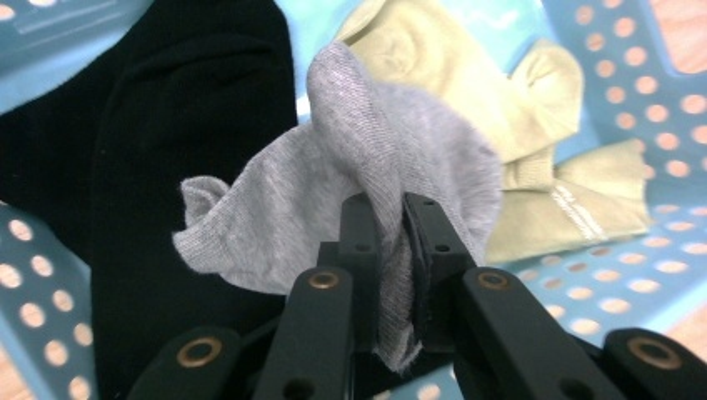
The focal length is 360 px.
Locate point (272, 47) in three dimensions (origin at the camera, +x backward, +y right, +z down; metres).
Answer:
(-0.157, -0.034, -0.066)

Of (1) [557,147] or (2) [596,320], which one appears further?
(1) [557,147]

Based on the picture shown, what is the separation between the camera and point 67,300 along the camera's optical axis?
0.14 meters

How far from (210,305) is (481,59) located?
17.5cm

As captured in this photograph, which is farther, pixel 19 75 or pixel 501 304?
pixel 19 75

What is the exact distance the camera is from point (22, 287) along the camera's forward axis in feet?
0.40

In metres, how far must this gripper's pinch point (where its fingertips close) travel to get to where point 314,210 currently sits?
0.03

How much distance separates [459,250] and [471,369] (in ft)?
0.08

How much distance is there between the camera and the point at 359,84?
10.5cm

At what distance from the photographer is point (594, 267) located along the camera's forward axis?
0.16 m

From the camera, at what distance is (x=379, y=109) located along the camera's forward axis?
0.356 feet

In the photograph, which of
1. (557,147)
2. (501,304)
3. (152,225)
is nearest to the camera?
(501,304)

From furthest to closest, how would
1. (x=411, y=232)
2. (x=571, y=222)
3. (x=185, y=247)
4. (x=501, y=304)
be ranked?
1. (x=571, y=222)
2. (x=185, y=247)
3. (x=411, y=232)
4. (x=501, y=304)

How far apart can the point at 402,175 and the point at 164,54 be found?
0.353 ft

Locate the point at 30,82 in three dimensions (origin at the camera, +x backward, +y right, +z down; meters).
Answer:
(-0.149, -0.133, -0.049)

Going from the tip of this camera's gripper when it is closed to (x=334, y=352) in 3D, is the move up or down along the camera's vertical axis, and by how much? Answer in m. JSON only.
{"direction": "down", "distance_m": 0.016}

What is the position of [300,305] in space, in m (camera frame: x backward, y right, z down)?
(-0.064, -0.009, 0.019)

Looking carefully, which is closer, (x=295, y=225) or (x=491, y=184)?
(x=295, y=225)

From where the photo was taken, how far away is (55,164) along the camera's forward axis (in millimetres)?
131

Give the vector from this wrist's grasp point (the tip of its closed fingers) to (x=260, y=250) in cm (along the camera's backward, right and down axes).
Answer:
(-2.0, -4.4, 1.2)

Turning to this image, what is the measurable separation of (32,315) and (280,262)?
83 mm

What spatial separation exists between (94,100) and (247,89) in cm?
5.8

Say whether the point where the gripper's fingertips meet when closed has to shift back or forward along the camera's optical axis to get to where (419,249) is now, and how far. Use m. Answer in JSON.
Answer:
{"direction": "back", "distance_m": 0.027}

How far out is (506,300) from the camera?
0.212 feet

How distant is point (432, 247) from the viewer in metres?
0.08

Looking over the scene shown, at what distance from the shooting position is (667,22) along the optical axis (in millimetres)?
219

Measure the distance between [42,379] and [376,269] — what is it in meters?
0.12
